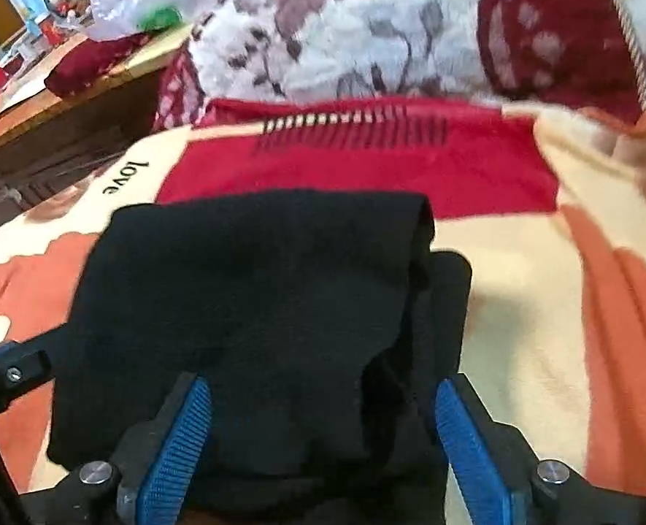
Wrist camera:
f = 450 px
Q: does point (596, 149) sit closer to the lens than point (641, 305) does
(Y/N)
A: N.
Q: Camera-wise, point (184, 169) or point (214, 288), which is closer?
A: Point (214, 288).
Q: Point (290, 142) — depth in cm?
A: 35.9 cm.
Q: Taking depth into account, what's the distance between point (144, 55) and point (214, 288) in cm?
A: 64.3 cm.
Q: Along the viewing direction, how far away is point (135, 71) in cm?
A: 66.5 cm.
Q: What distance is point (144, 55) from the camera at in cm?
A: 66.2 cm.
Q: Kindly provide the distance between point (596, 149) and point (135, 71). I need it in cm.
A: 69.1 cm.
